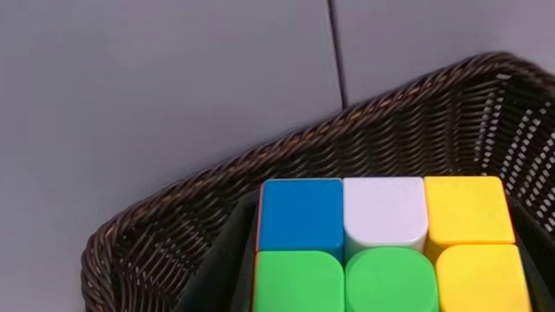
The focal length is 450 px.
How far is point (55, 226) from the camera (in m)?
0.26
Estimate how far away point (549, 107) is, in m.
0.28
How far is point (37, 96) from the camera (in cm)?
20.2
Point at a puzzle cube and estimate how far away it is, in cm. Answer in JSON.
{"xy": [393, 306], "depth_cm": 8.3}
